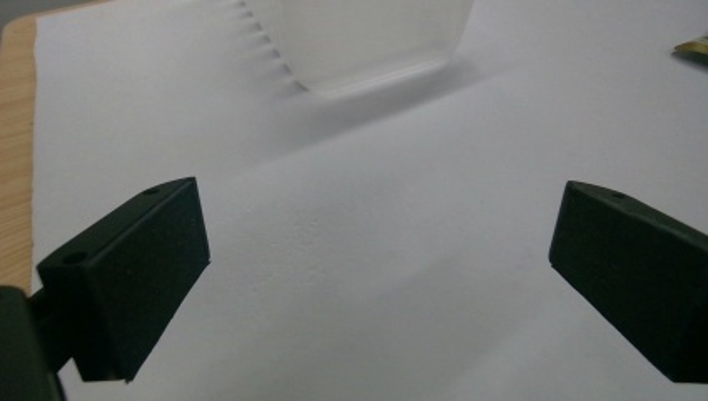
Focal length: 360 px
Input: Depth of the spot at (515, 345) from the viewer, in inches?
Output: 5.9 inches
Input: how much behind the spot at (566, 156) is the spot at (299, 102)
Give it in inches.
Output: 1.3 inches
Input: Does the spot at (521, 299) lie beyond 12 inches of the camera?
Output: nope
Input: What's the distance to the spot at (227, 216) from the camera position, in inches?
Output: 7.6 inches
Input: How much is the distance from the spot at (227, 216) to the spot at (515, 345), in inches?
Output: 5.9 inches
